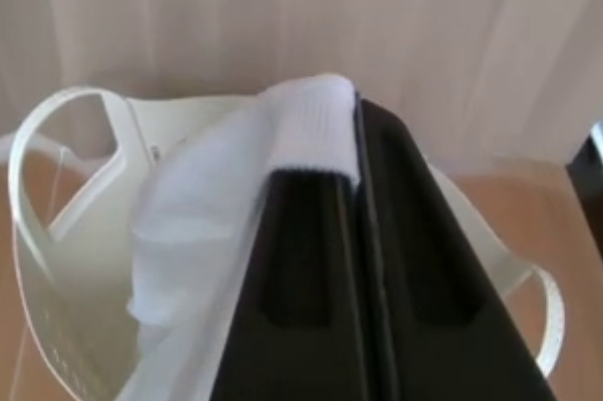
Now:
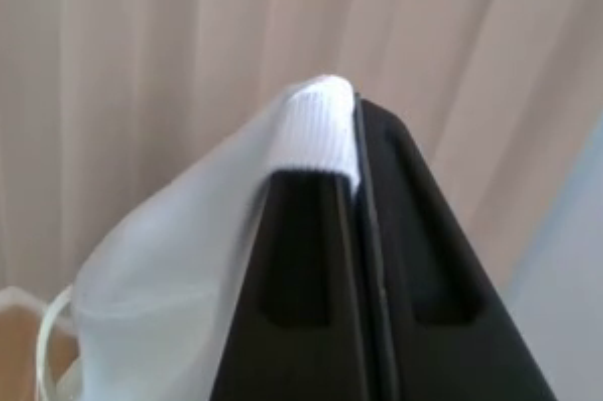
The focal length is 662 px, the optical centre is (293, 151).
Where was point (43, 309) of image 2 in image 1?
[60, 150]
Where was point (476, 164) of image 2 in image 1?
out of view
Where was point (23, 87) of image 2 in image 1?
out of view
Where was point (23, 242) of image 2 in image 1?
[21, 71]
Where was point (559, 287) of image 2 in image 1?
out of view
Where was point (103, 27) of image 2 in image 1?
out of view
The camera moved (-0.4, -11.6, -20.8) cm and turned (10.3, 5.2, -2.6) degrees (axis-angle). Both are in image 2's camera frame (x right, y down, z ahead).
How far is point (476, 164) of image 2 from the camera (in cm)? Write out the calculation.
Same point in image 1: out of view, so can't triangulate
Depth ≈ 94.6 cm
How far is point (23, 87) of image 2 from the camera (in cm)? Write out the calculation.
Same point in image 1: out of view, so can't triangulate
Depth ≈ 84.7 cm
